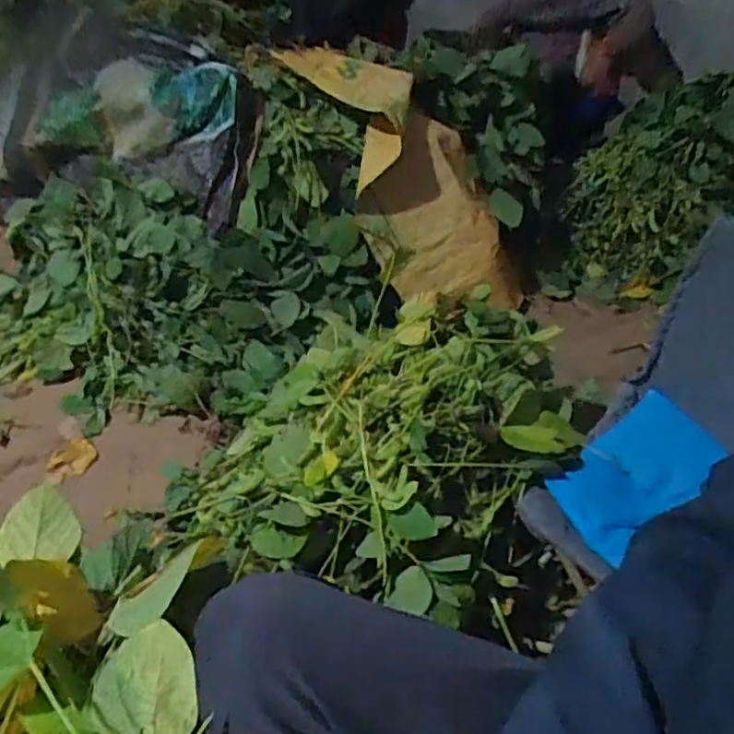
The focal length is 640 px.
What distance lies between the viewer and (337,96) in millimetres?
1536

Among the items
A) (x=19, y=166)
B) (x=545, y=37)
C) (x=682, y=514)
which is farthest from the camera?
(x=545, y=37)

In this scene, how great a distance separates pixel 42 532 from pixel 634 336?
1499 millimetres

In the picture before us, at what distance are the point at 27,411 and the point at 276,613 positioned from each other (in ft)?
3.495

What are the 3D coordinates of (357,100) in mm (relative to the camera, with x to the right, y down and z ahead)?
(-23, -625, 1490)

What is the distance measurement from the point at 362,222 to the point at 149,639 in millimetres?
1233

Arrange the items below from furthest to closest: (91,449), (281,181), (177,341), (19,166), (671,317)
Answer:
(19,166) → (281,181) → (177,341) → (91,449) → (671,317)

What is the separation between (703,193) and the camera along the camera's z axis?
1883 mm

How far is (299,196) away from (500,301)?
23.66 inches

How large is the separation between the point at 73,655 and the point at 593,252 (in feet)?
6.053

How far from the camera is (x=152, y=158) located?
5.230ft

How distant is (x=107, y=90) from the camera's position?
1.618 m

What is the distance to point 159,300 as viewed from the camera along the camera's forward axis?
1.452 metres

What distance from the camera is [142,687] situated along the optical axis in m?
0.417

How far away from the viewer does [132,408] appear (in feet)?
4.330

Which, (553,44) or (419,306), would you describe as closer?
(419,306)

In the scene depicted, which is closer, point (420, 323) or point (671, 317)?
point (671, 317)

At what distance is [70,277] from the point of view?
4.785 feet

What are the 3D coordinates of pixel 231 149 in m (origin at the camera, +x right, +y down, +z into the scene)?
(-0.325, -0.523, 1.534)

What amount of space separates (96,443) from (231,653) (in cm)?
93.2

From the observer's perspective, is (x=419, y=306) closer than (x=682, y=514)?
No

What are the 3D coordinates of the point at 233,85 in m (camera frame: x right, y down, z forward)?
(-0.320, -0.676, 1.528)

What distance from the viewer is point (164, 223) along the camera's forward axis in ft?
5.046
